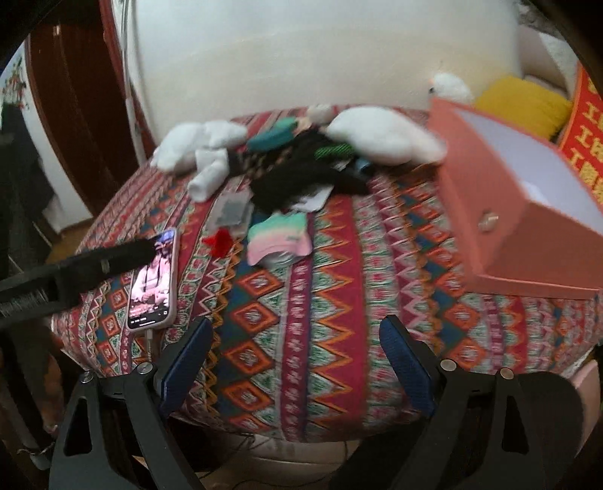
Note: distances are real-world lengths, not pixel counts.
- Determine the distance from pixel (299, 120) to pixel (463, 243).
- ~20.9 in.
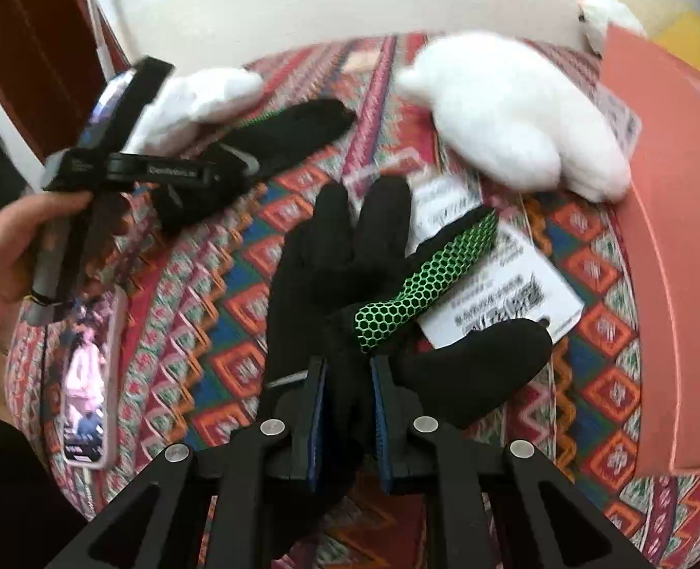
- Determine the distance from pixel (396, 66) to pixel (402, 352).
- ~15.5 in.
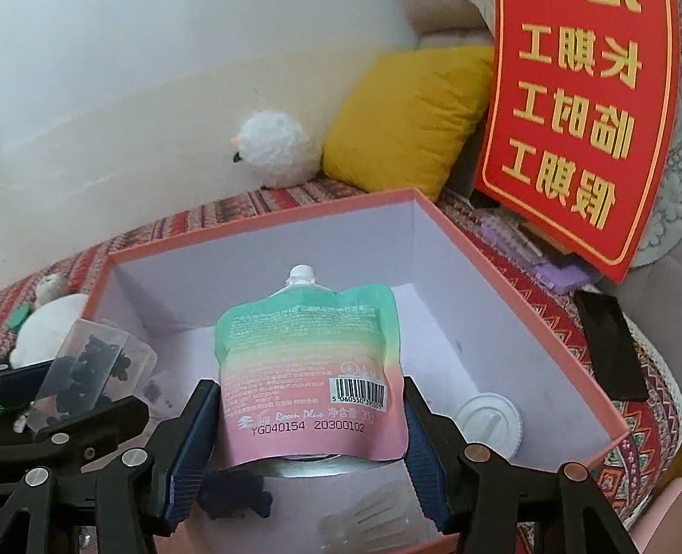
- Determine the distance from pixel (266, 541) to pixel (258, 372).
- ~7.6 in.
